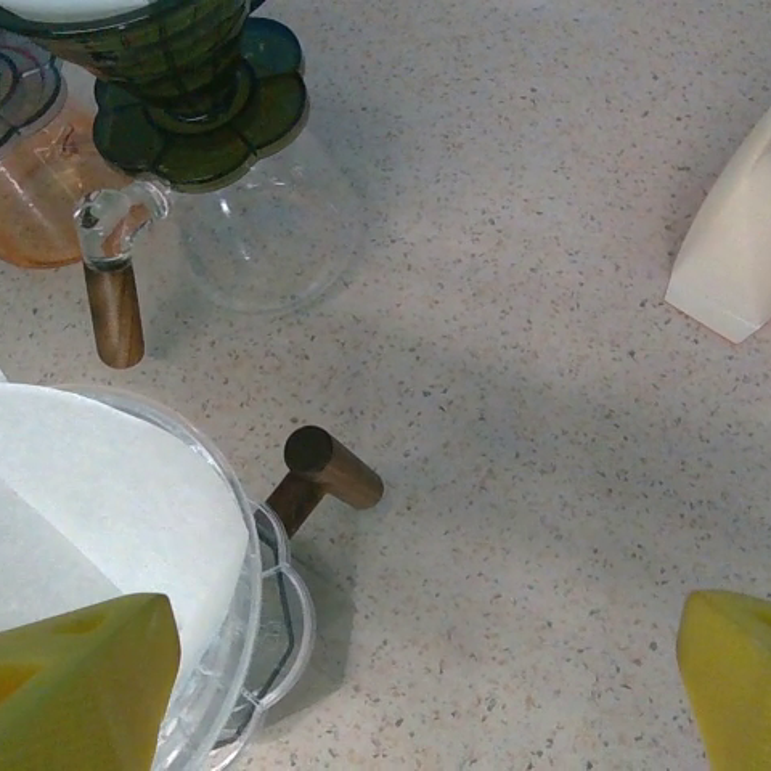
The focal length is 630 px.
Input: What's the approach distance from the fingertips to the dripper located at (x=251, y=554) (m)? Digits only.
Output: 0.04
Input: What's the approach distance from the fingertips to the brown wooden handle located at (x=322, y=476) (m)? Digits only.
Output: 0.12
Input: Checking alignment with the dripper located at (x=251, y=554): does the arm go left or right?
Output: left
